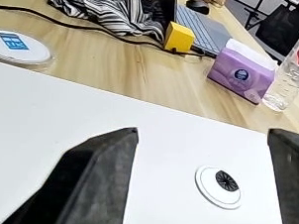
Query: distance from camera to pixel (208, 181)? (Unit: inches)
Result: 12.7
Query: distance from camera to pixel (139, 52)? (Unit: inches)
Result: 21.5
Query: distance from camera to pixel (152, 63)? (Unit: inches)
Result: 21.1
Query: distance from camera to pixel (102, 51)? (Unit: inches)
Result: 19.4
